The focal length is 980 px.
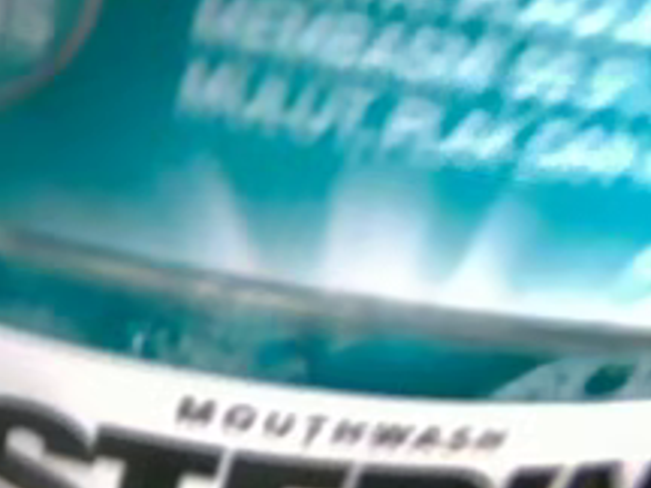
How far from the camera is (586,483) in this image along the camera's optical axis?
60mm

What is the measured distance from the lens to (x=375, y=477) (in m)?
0.055

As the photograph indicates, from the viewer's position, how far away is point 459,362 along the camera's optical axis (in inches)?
2.09

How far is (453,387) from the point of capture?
0.053 meters

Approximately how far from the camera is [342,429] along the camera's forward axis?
53mm

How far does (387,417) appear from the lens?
0.053 metres

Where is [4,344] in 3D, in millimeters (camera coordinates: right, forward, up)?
(-16, 49, -5)

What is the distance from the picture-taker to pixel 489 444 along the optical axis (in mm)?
55

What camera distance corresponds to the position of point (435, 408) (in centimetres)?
5.3

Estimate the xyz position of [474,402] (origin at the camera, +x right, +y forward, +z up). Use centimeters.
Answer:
(0.7, 5.4, -0.8)

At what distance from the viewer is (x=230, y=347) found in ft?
0.164

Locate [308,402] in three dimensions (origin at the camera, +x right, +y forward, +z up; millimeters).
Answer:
(-1, 52, -8)
